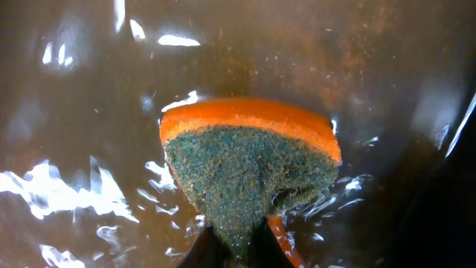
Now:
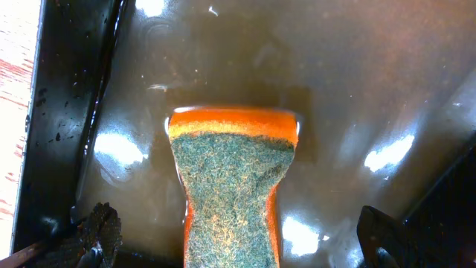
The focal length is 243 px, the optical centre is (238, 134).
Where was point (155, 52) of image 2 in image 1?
[15, 85]
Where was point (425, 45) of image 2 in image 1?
[349, 34]
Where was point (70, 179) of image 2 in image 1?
out of view
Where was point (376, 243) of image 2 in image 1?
on the gripper
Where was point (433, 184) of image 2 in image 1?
[410, 207]
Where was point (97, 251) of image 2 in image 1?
on the gripper
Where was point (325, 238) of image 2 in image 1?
out of view
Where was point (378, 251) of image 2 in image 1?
on the gripper
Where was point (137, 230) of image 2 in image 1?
out of view
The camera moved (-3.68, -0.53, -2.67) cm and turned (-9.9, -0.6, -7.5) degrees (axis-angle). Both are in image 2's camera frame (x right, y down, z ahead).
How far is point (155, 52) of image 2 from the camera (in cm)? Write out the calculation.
In image 1: (15, 85)
Lens distortion: small
Corrected for the turn = (15, 85) rotated by (9.9, 0.6, 7.5) degrees = (17, 9)
Shift in x = 17 - 155 = -138 px
Pixels from centre = 17 - 238 = -221 px
Depth = (focal length * move right - pixels from centre * move ahead) / shift = (243 * (-3.68) - (-221) * (-2.67)) / (-138) = (-894.24 - 590.07) / (-138) = -1484.31 / (-138) = 10.8 cm
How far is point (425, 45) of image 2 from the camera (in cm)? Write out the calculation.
In image 1: (349, 34)
Lens distortion: small
Corrected for the turn = (349, 34) rotated by (9.9, 0.6, 7.5) degrees = (378, -2)
Shift in x = 378 - 425 = -47 px
Pixels from centre = 378 - 238 = 140 px
Depth = (focal length * move right - pixels from centre * move ahead) / shift = (243 * (-3.68) - 140 * (-2.67)) / (-47) = (-894.24 - (-373.8)) / (-47) = -520.44 / (-47) = 11.1 cm
